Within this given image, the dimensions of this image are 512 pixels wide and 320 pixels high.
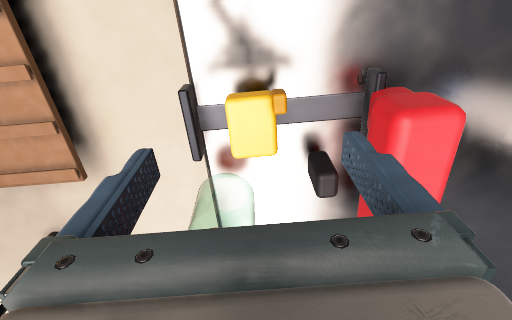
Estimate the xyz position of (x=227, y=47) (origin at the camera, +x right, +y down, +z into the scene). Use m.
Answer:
(-0.026, -0.104, 0.252)

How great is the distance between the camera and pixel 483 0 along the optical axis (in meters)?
0.24

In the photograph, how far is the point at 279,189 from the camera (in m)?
0.33

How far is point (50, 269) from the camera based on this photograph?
0.07 metres

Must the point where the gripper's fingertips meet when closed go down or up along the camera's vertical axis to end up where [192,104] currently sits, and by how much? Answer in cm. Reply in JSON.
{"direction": "up", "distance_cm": 5.0}

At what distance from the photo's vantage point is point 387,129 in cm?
20.5

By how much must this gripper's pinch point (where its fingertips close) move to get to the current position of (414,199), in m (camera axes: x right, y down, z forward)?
(0.062, 0.018, -0.064)

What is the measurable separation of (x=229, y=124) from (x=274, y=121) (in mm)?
41

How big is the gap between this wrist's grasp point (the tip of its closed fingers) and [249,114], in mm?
84

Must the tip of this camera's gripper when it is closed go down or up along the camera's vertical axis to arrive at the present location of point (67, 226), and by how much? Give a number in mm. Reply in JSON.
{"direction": "down", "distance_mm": 28}

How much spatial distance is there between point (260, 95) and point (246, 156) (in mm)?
59

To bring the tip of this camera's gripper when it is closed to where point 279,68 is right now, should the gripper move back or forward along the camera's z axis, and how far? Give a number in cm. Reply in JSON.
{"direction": "forward", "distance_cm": 9.9}

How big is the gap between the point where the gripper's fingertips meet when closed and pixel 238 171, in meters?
0.16

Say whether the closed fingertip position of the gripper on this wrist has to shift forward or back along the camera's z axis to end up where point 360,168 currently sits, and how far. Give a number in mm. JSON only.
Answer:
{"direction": "back", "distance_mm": 29}

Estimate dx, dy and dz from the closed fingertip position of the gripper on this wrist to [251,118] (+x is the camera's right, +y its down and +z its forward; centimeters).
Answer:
(0.0, -3.3, 7.7)

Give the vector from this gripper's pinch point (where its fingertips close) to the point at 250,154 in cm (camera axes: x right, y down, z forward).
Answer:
(-0.1, -0.2, 9.5)

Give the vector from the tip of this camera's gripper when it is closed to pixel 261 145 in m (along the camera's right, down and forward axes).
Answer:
(0.009, -0.010, 0.091)

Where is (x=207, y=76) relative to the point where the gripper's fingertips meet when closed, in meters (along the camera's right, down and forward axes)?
(-0.043, -0.078, 0.101)

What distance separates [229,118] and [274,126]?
0.04 m

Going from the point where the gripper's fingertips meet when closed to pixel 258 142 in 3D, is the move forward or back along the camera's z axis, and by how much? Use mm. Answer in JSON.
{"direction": "forward", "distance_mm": 89}
